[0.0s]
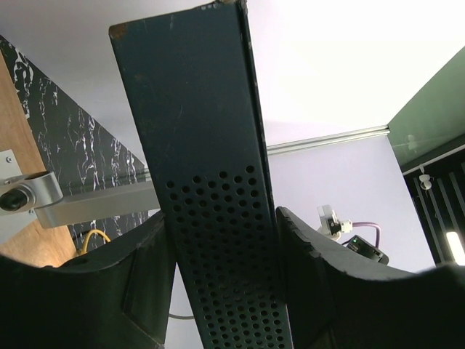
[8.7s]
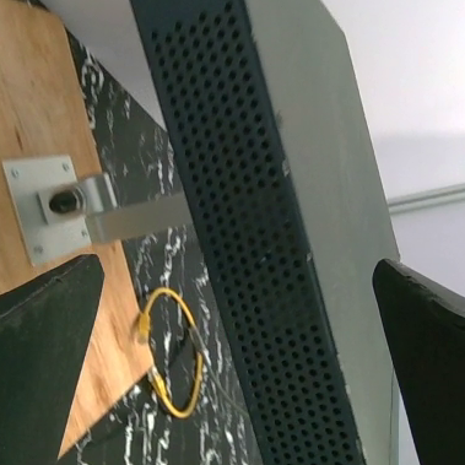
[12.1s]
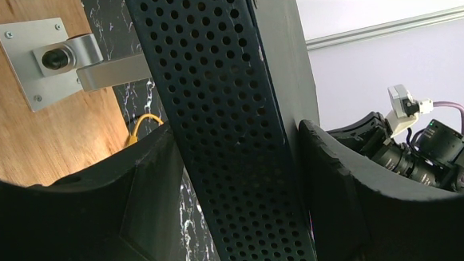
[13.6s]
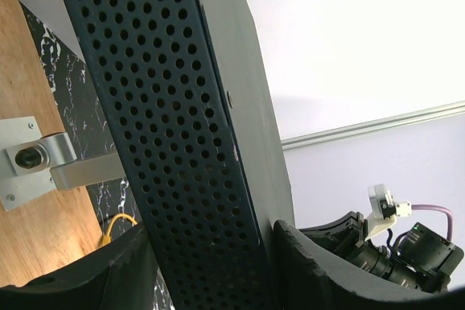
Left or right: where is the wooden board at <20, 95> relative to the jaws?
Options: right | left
left
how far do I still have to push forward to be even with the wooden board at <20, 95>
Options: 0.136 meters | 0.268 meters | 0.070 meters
0.268 meters
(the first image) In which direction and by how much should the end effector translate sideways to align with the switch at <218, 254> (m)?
0.004 meters to the left
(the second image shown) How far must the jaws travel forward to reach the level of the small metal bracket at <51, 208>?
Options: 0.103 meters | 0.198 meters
0.198 meters
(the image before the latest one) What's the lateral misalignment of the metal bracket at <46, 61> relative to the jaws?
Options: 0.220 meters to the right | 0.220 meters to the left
0.220 meters to the left
